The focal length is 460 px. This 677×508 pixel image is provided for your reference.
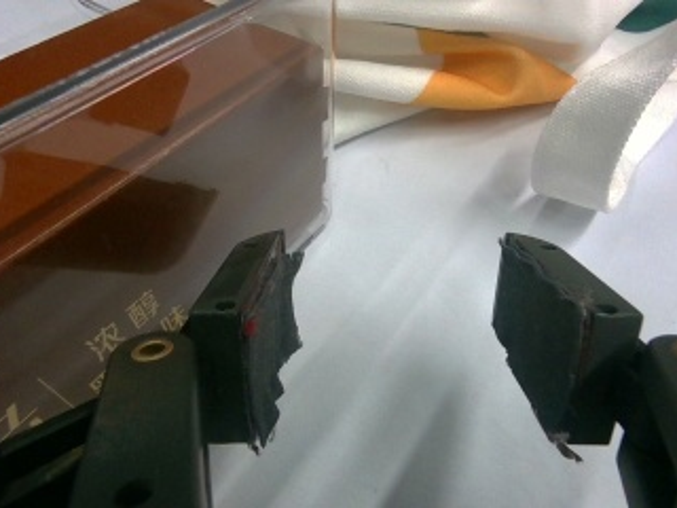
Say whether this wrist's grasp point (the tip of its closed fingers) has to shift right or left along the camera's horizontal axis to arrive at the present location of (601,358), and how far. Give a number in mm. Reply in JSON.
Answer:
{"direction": "right", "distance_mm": 28}

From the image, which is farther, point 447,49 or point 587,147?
point 447,49

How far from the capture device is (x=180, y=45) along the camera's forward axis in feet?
0.227

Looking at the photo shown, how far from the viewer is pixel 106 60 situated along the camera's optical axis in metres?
0.062

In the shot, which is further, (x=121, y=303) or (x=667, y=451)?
(x=121, y=303)

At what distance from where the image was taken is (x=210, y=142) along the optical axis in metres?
0.089

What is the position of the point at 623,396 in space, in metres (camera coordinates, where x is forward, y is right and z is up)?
(0.070, 0.044, -0.022)

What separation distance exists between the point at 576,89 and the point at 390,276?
7.4 cm

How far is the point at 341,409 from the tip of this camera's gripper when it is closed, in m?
0.034

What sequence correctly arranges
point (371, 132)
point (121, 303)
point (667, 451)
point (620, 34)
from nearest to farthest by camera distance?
point (667, 451) < point (121, 303) < point (371, 132) < point (620, 34)

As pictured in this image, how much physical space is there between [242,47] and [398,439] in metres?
0.093

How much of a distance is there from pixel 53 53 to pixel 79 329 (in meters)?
0.060

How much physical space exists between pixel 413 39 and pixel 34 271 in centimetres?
13.3

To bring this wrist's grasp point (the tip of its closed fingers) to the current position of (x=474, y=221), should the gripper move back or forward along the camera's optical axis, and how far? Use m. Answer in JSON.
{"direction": "forward", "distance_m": 0.042}

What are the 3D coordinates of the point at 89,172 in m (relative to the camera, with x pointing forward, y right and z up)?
(0.073, -0.039, 0.013)

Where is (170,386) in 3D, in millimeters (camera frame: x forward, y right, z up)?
(56, -20, -16)

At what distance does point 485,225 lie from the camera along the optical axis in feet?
0.506

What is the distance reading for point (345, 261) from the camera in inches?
5.62

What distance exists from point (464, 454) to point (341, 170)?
10.2 cm

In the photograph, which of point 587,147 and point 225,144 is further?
point 587,147

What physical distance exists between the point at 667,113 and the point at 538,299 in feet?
0.527

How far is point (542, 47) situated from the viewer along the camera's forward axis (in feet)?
0.527

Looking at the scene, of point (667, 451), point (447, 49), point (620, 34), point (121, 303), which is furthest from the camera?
point (620, 34)

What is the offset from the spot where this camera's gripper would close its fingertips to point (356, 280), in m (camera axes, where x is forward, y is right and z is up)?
(0.026, -0.007, 0.000)

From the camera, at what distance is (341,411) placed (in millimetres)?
115

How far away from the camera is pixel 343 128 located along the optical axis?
17.2 centimetres

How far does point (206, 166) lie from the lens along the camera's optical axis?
91 millimetres
